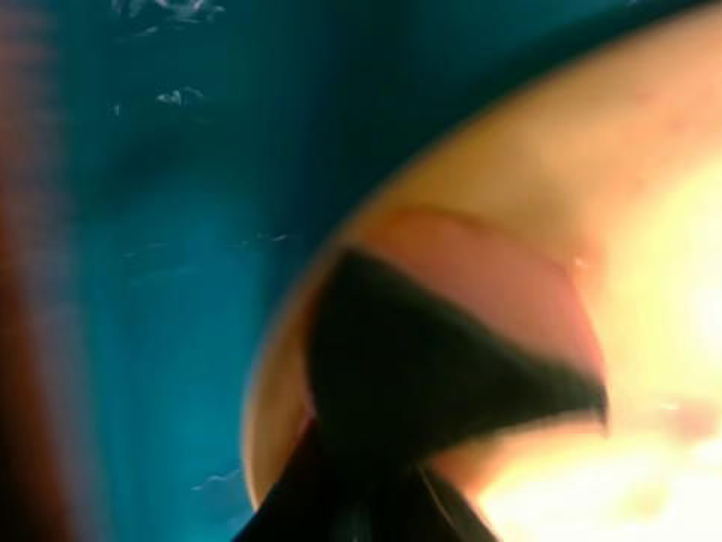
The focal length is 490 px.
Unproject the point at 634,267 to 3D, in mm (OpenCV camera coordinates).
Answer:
(48, -1, 86)

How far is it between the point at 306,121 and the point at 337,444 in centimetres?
5.0

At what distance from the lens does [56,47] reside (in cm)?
7.6

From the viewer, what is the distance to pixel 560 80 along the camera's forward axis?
2.89 inches

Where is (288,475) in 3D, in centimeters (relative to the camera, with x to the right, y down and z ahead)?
(-1.1, 3.0, 7.0)

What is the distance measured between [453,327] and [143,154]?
58mm

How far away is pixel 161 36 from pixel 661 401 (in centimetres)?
11.3

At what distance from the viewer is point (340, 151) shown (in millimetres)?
80

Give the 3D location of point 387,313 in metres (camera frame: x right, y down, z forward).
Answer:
(0.004, 0.007, 0.076)

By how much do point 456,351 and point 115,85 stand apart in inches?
2.71

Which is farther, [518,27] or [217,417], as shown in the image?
[217,417]

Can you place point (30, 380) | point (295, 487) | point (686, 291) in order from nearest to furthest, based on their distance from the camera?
1. point (295, 487)
2. point (686, 291)
3. point (30, 380)

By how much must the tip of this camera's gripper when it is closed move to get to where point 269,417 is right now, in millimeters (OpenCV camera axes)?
(-16, -3, 9)

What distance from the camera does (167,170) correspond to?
3.23 inches

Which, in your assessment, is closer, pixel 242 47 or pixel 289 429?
pixel 242 47

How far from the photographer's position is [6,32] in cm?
7.8

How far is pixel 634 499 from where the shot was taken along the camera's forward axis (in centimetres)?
11.3

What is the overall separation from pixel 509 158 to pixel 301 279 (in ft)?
0.137

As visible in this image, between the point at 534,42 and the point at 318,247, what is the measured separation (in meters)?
0.047

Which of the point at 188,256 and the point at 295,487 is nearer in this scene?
the point at 295,487

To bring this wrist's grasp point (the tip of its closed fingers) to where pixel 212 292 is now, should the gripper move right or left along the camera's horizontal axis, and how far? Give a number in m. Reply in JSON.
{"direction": "left", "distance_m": 0.025}

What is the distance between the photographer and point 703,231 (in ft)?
0.269

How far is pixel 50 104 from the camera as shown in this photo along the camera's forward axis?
0.081m

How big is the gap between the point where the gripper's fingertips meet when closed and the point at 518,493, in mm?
49

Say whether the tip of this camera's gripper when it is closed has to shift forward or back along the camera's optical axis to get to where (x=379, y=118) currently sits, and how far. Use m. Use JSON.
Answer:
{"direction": "back", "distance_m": 0.017}

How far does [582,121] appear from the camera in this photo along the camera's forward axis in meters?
0.075

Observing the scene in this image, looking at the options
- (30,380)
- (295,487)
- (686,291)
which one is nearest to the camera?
(295,487)
